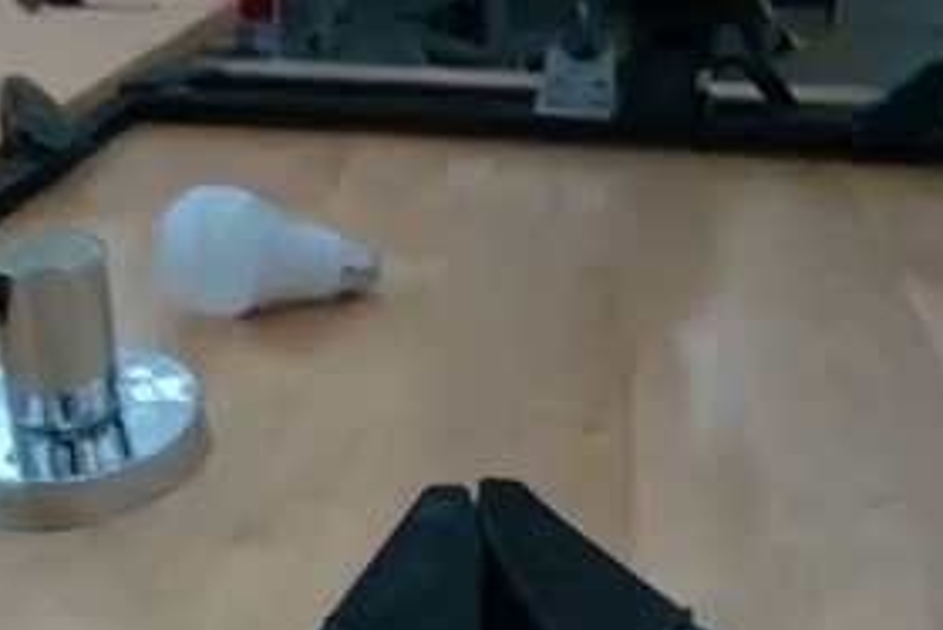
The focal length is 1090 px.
To tow the plain white pear-shaped bulb toward the nearer side edge of the picture, do you pull it left?
yes
For an arm entering from the left edge of the camera's view, which of the plain white pear-shaped bulb or the round chrome base disc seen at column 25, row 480 is first in line?
the round chrome base disc
If this photo were rotated 180 degrees, would the round chrome base disc end up right of centre?
yes
Tearing strips off a print of this image starting at its bottom, which of the plain white pear-shaped bulb or the round chrome base disc is torn away first?
the round chrome base disc
